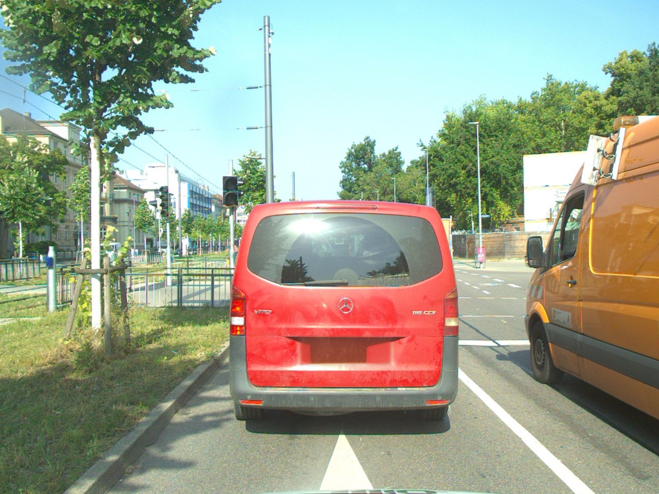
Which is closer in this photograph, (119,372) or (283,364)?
(283,364)

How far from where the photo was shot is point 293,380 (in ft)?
16.1

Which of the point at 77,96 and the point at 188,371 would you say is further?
the point at 77,96

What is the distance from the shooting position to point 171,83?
8498mm

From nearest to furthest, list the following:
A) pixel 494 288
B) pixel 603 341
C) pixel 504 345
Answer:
pixel 603 341
pixel 504 345
pixel 494 288

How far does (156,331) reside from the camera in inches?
422

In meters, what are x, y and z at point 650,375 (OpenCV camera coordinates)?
(2.45, 0.93, 5.00)

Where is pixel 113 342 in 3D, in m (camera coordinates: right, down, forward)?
(-2.66, 1.12, 8.26)

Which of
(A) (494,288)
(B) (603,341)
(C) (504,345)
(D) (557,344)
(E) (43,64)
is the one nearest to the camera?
(B) (603,341)

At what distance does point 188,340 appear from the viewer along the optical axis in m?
10.1

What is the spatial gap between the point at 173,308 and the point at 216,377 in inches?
294

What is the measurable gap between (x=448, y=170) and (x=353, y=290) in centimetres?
6995

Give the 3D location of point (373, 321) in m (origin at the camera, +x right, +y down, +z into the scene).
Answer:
(0.33, 0.53, 4.95)

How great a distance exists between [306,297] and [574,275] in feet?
10.1

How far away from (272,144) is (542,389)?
1997 cm

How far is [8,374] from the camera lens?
24.6 ft

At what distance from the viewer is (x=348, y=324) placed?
4966 mm

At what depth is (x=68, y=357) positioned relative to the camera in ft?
27.5

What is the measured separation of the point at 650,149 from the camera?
526 cm

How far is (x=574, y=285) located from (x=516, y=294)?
47.9ft

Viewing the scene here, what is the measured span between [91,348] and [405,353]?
448 centimetres

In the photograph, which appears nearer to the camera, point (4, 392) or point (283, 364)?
point (283, 364)

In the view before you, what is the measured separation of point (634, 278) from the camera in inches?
209
